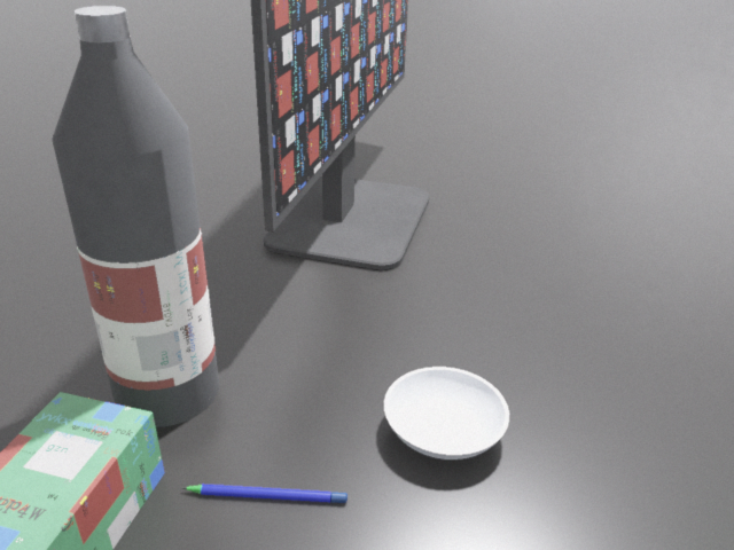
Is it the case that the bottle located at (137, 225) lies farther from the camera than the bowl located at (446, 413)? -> no
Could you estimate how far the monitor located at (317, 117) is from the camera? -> That's 25.0 inches.
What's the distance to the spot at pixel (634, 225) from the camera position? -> It's 34.0 inches away.
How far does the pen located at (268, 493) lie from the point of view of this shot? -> The camera is 18.6 inches from the pen located at (268, 493).
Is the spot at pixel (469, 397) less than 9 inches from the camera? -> no
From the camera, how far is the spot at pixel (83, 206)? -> Approximately 17.1 inches.
